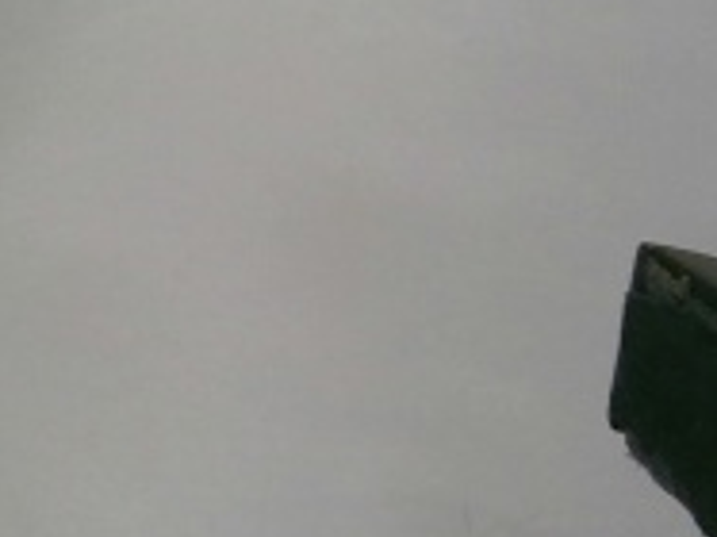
Measured from the camera, the spot at pixel column 90, row 44 is 32 centimetres away.
The camera depth at the spot at pixel column 504, row 297 is 21 centimetres.
The depth of the spot at pixel column 36, row 47 exceeds that of the spot at pixel column 32, row 239 by 5 centimetres.
The distance from the spot at pixel column 588, row 212 to the spot at pixel column 550, row 228 is 1 centimetre.
Ranking the spot at pixel column 550, row 228 and the spot at pixel column 646, row 527 by depth, the farther comes out as the spot at pixel column 550, row 228.
The spot at pixel column 588, row 212 is at a depth of 21 centimetres.
The spot at pixel column 32, row 239 lies at a distance from the spot at pixel column 646, row 527 of about 21 centimetres.
